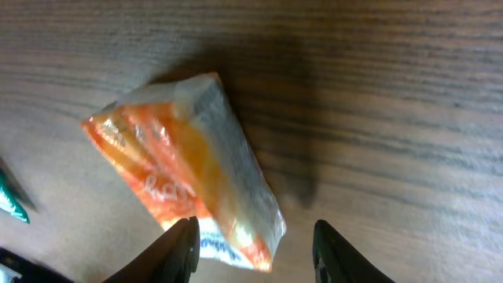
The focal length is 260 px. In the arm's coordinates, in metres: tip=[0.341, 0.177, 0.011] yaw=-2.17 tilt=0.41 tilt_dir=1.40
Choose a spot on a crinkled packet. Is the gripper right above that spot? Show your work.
Crinkled packet: at (167, 134)
Going straight down, the gripper lands at: (248, 234)
Gap right in the picture ≈ -0.023 m
Gap up in the picture ≈ 0.041 m
Picture right, in the arm's axes = (cos(yaw), sin(yaw)) = (cos(-2.17), sin(-2.17)) = (-0.564, -0.826)
Picture up, in the arm's axes = (-sin(yaw), cos(yaw)) = (0.826, -0.564)
Move = gap right · picture right + gap up · picture up = -0.023 · (-0.564, -0.826) + 0.041 · (0.826, -0.564) = (0.047, -0.004) m
Target = tip + move = (0.341, 0.177) + (0.047, -0.004) = (0.388, 0.173) m
Length of the move = √(0.047² + (-0.004)²) = 0.047 m
Lined up (within 0.02 m)? 0.047 ≥ 0.02, so no
